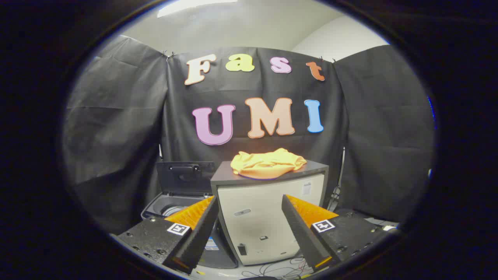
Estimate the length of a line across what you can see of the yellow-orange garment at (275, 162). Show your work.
Actual size ≈ 23.0 cm
Endpoints: (231, 167), (305, 160)
Size in the image = √((305 − 231)² + (167 − 160)²) = 74 px
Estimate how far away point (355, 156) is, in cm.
81.7
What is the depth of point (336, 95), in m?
0.846
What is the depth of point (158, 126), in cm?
66.0
